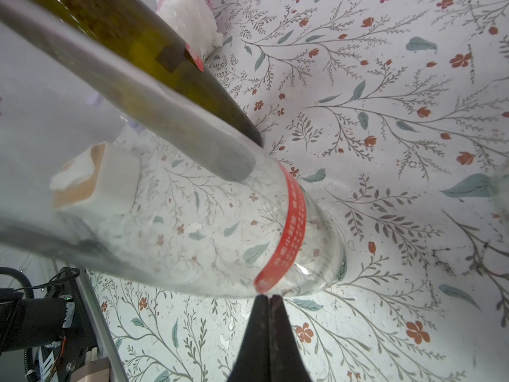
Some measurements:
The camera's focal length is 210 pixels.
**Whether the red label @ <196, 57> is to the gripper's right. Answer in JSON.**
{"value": false}

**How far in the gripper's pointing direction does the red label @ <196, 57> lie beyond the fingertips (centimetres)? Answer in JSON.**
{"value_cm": 15.8}

